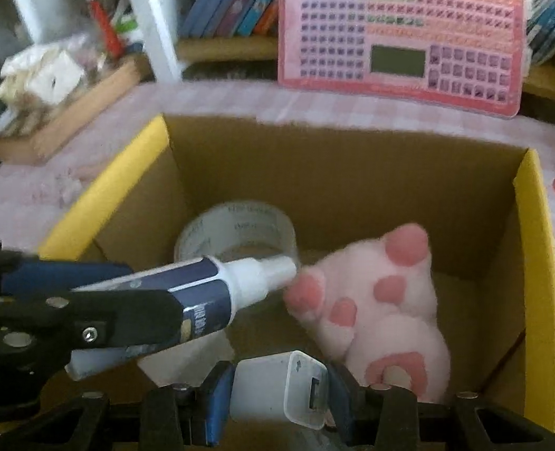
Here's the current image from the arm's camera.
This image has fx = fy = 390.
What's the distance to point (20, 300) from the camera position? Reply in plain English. Its depth is about 87mm.
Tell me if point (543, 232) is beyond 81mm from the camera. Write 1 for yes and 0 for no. 1
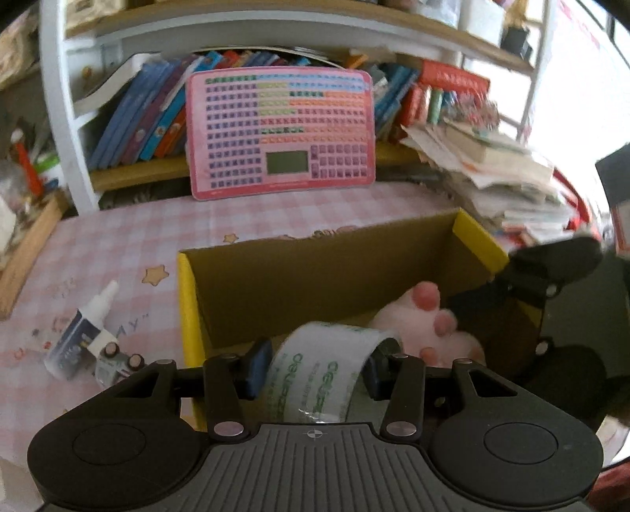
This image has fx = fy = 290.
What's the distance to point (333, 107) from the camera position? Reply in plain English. Its depth is about 443mm.
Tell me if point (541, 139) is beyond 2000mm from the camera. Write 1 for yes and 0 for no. 0
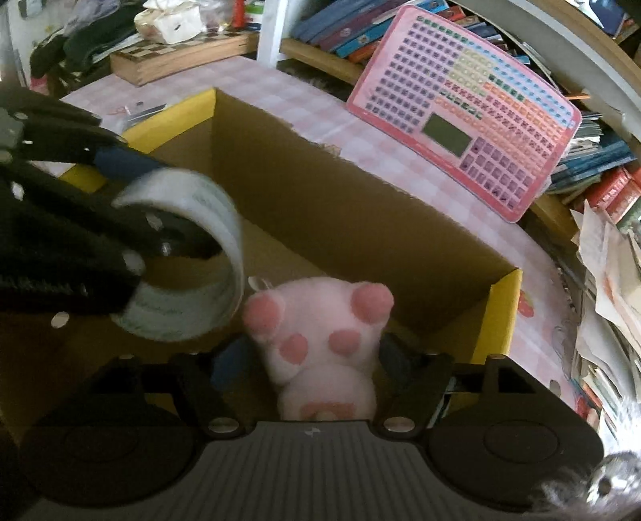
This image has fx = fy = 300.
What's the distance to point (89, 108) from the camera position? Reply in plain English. Its depth is about 335mm.
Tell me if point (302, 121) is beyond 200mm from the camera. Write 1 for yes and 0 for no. 1
